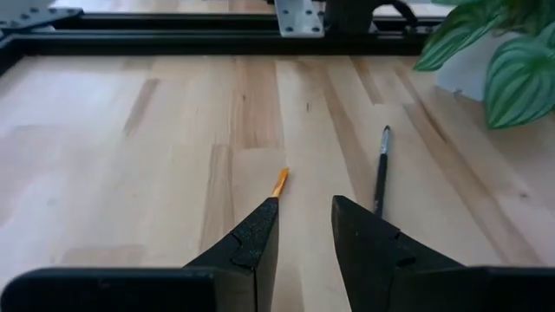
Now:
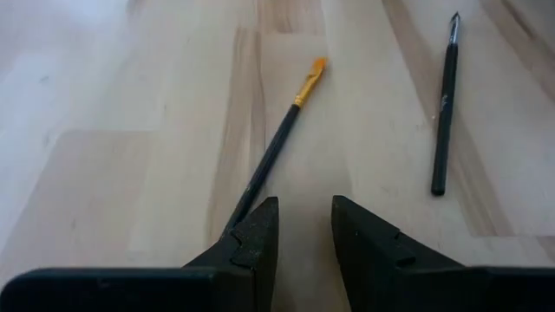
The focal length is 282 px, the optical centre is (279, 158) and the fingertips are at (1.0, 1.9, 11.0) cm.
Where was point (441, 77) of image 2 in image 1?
[375, 183]
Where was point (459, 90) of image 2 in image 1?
[388, 192]
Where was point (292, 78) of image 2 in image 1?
[259, 190]
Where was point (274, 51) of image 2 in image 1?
[244, 164]
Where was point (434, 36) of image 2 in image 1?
[370, 146]
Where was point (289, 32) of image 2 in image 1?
[255, 147]
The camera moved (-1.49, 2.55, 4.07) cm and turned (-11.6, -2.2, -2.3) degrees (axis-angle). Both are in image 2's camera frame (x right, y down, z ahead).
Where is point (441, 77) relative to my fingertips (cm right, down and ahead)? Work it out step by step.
Match in image 1: (375, 183)
Lens distortion: small
Without the rotation = (375, 183) rotated by (11.6, 2.2, 2.3) degrees = (387, 130)
Shift in x = 387 - 441 = -54 px
Pixels from centre = 387 - 279 = 108 px
Depth = (focal length * move right - pixels from centre * move ahead) / shift = (282 * (-1.49) - 108 * 4.07) / (-54) = (-420.18 - 439.56) / (-54) = -859.74 / (-54) = 15.9 cm
Right of the camera = (x - centre x) * depth / focal length = (441 - 279) * 15.9 / 282 = 9.1 cm
Down from the camera = (y - centre y) * depth / focal length = (77 - 158) * 15.9 / 282 = -4.6 cm
Offset = (right, down, depth) - fingertips = (9.1, -4.6, 15.9) - (1.0, 1.9, 11.0) = (8.1, -6.5, 4.9) cm
Between the fingers? no
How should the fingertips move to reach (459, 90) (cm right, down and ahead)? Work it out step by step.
Match in image 1: (388, 192)
Lens distortion: small
Without the rotation = (388, 192) rotated by (11.6, 2.2, 2.3) degrees = (400, 139)
Shift in x = 400 - 459 = -59 px
Pixels from centre = 400 - 279 = 121 px
Depth = (focal length * move right - pixels from centre * move ahead) / shift = (282 * (-1.49) - 121 * 4.07) / (-59) = (-420.18 - 492.47) / (-59) = -912.65 / (-59) = 15.5 cm
Right of the camera = (x - centre x) * depth / focal length = (459 - 279) * 15.5 / 282 = 9.9 cm
Down from the camera = (y - centre y) * depth / focal length = (90 - 158) * 15.5 / 282 = -3.7 cm
Offset = (right, down, depth) - fingertips = (9.9, -3.7, 15.5) - (1.0, 1.9, 11.0) = (8.9, -5.6, 4.5) cm
Between the fingers? no
